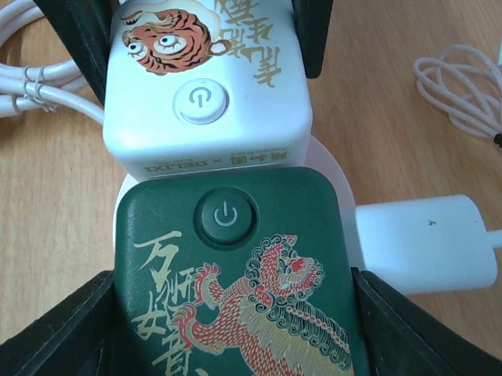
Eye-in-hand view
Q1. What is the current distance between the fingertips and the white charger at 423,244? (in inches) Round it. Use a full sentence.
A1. Distance from the claw tips to the white charger at 423,244 is estimated at 2 in.

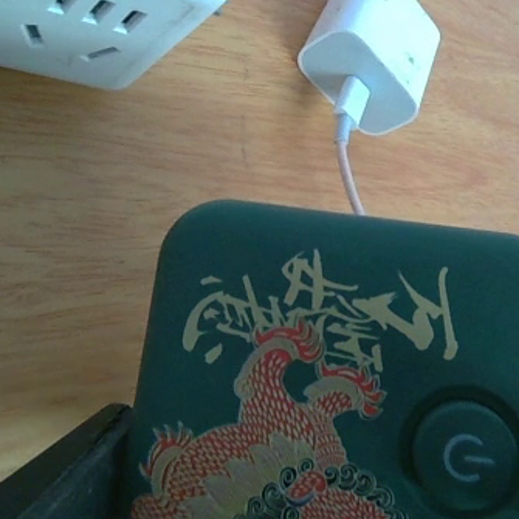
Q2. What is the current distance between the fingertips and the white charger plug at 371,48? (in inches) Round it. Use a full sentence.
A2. Distance from the claw tips to the white charger plug at 371,48 is estimated at 5 in.

